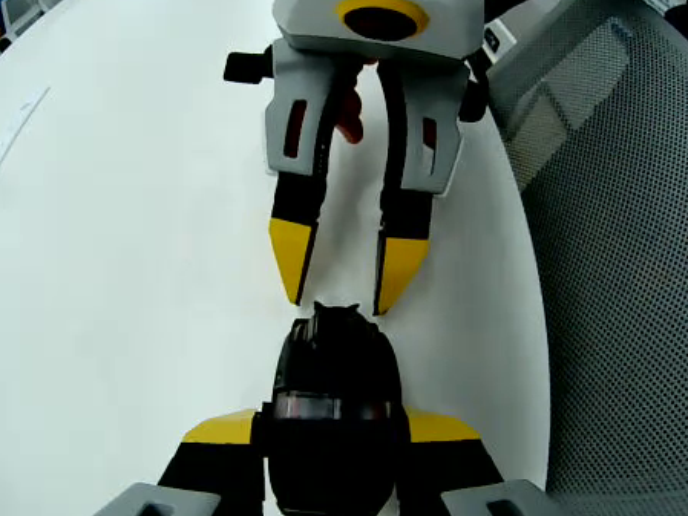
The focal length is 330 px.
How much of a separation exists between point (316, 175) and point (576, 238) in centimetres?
21.0

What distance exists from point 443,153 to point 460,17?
0.076m

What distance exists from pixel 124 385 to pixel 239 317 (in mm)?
91

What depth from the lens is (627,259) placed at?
0.535 feet

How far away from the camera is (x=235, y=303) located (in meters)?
0.188

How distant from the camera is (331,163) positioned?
0.763 ft

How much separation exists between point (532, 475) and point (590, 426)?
5.4 centimetres

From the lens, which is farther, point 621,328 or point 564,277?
point 564,277

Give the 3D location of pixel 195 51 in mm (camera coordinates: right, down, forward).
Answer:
(-174, -240, 295)

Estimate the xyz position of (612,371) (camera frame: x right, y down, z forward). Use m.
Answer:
(0.181, 0.077, 0.155)

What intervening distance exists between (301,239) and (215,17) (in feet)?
1.319

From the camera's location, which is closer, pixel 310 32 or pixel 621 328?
pixel 310 32

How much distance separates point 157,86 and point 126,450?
33.1 centimetres

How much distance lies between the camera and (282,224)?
15.4 cm

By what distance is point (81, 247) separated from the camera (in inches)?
7.61

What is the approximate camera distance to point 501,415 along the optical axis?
169mm

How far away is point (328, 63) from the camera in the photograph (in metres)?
0.128

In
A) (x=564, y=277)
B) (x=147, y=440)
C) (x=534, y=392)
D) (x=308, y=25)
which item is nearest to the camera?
(x=308, y=25)

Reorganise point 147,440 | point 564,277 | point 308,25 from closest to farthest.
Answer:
point 308,25 → point 147,440 → point 564,277

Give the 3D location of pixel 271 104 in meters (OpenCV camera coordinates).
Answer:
(-0.033, -0.070, 0.135)

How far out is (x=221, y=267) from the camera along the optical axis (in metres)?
0.196

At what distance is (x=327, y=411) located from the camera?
89 mm

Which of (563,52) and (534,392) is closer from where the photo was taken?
(534,392)
